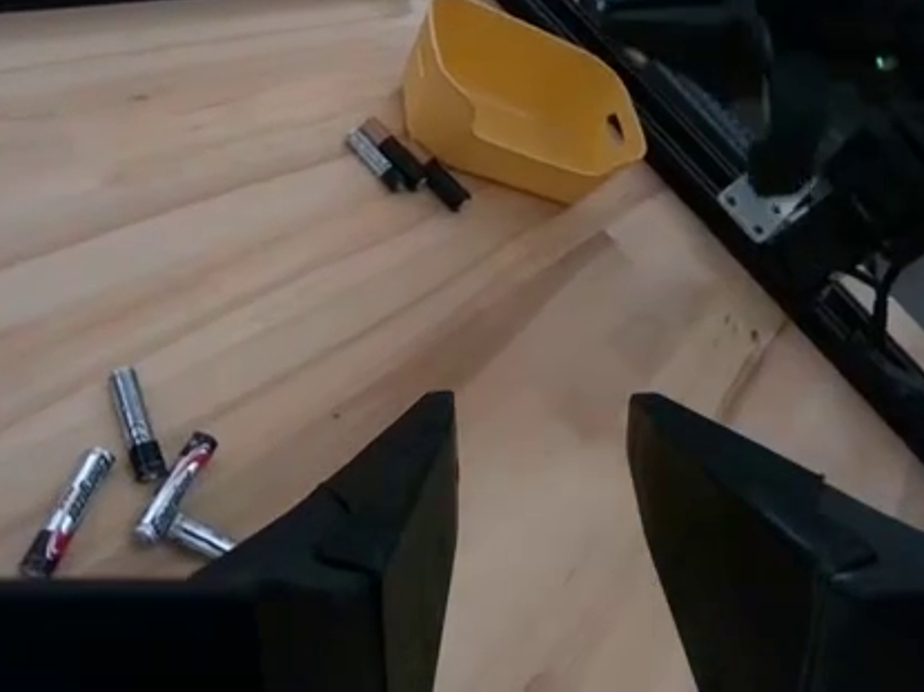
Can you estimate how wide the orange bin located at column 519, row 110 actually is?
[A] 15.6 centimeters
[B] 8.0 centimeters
[A]
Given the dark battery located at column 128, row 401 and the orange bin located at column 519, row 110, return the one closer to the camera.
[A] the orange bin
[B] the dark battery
[B]
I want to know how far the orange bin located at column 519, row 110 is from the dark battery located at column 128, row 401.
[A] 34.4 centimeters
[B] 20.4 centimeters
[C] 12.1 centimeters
[A]
